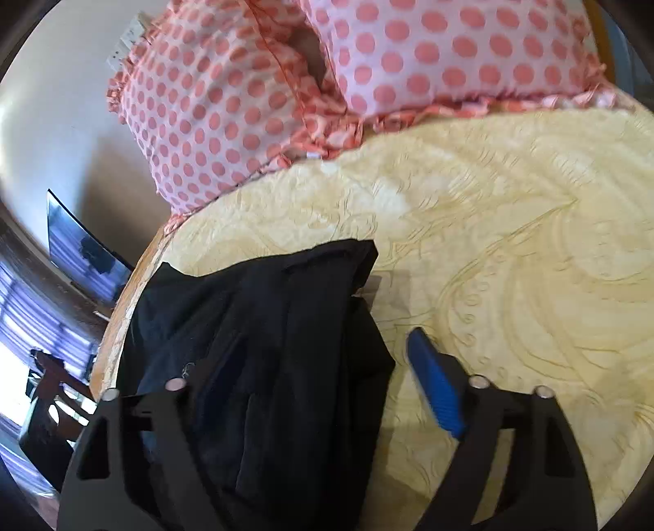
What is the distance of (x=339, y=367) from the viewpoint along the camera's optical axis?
98 millimetres

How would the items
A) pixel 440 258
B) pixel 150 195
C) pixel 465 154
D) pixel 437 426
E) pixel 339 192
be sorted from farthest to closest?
1. pixel 150 195
2. pixel 339 192
3. pixel 465 154
4. pixel 440 258
5. pixel 437 426

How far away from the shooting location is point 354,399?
10.4 centimetres

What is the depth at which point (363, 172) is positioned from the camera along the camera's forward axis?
22.9 cm

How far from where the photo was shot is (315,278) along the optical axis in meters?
0.128

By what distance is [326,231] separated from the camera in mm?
205

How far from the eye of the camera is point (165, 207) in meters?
0.685

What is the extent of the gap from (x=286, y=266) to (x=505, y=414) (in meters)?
0.131

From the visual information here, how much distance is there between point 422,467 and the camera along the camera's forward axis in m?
0.078

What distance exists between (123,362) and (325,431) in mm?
294

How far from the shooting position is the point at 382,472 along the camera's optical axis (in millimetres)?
85

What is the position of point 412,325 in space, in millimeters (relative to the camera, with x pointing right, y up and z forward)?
(45, -31, 124)

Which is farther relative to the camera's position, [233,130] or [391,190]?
[233,130]

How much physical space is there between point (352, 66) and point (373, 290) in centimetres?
27.5

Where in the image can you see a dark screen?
(82, 245)

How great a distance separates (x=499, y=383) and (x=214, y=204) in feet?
1.559

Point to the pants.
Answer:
[266,347]

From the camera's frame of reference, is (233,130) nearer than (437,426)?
No

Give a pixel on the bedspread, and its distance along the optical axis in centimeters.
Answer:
(511,245), 11.5 centimeters

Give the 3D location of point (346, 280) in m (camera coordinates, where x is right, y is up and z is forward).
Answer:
(0.010, -0.006, 0.118)
